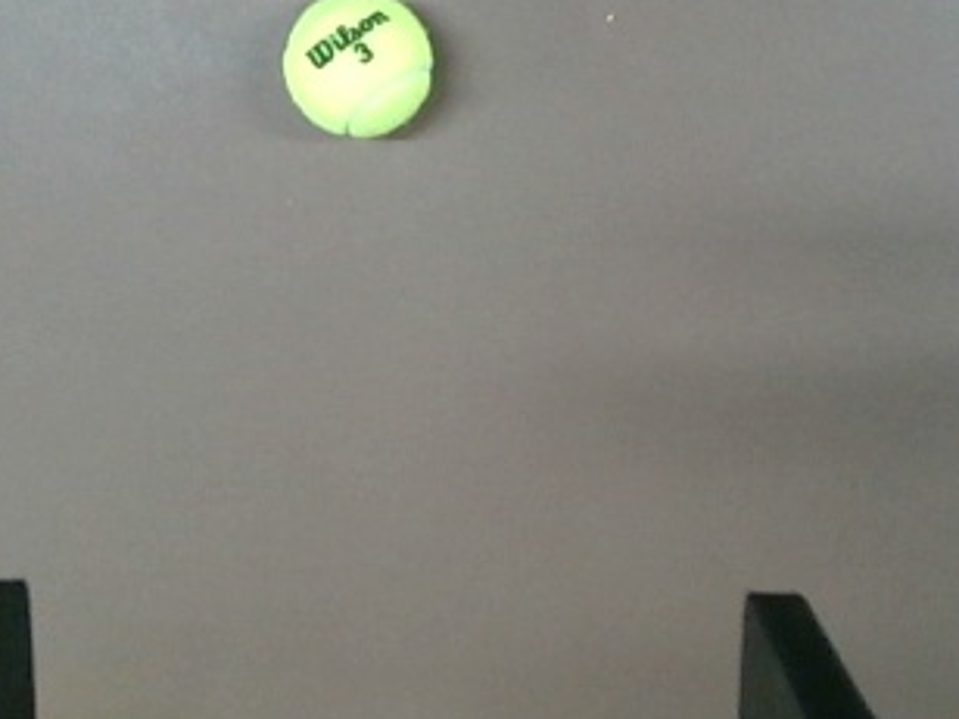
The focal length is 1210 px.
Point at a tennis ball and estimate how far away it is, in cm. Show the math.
Location: (362, 51)
Opposite edges: (284, 63), (431, 63)
Span in pixels = 431 - 284 = 147 px
True span ~ 6.6 cm
Depth = focal length * true span / span in pixels = 1210 * 6.6 / 147 = 54.3 cm
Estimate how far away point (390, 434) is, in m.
0.62
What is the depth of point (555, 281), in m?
0.61
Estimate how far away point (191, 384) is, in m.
0.62
